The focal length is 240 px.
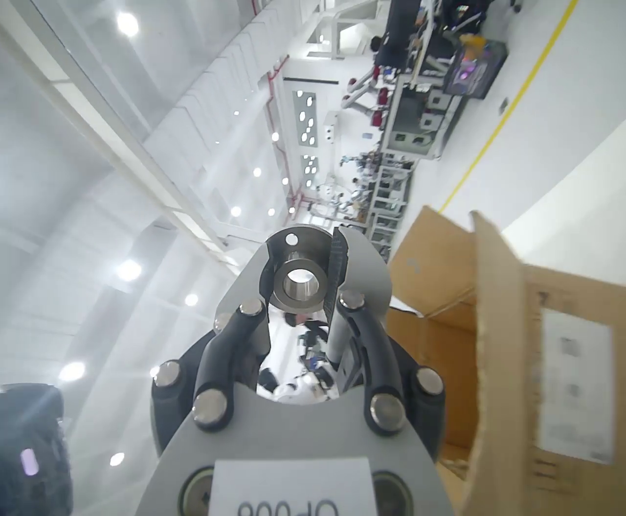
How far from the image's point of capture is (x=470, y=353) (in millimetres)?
457

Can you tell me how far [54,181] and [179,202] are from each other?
1448 mm

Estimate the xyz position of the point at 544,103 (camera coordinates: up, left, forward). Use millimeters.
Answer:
(936, -1478, 1278)

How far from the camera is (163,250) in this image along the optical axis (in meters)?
4.131

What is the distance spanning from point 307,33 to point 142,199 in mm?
5566

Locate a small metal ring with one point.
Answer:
(278, 288)

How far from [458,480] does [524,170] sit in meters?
1.865

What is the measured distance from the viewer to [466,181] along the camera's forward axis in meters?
2.257

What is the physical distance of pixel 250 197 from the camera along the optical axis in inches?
245.47

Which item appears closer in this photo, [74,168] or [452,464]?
[452,464]

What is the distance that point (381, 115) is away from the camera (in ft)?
12.446

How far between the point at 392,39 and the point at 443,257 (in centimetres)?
369.3

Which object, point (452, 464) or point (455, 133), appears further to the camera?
point (455, 133)

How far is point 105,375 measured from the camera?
11.815 feet

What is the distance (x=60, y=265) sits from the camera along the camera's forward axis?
2.588 m

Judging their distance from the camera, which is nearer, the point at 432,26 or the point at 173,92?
the point at 432,26

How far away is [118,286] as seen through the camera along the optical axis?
138.80 inches

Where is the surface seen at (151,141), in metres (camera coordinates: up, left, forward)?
(1.502, 2.086, 3.032)
